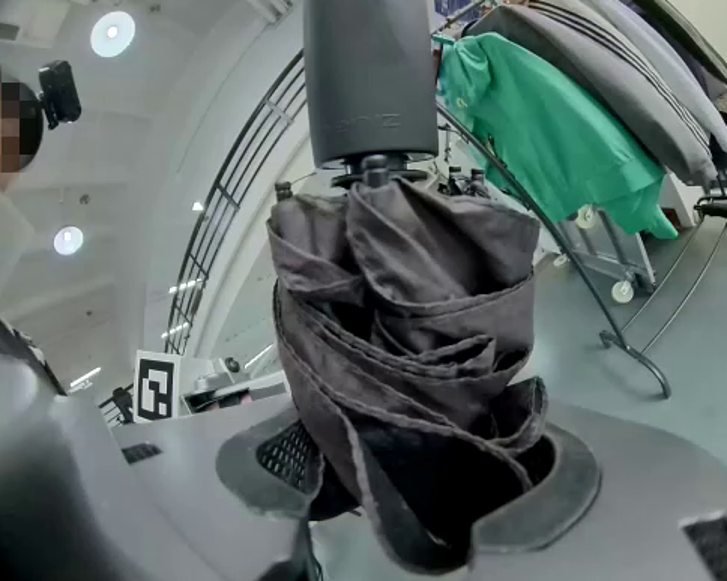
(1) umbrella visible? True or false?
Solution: True
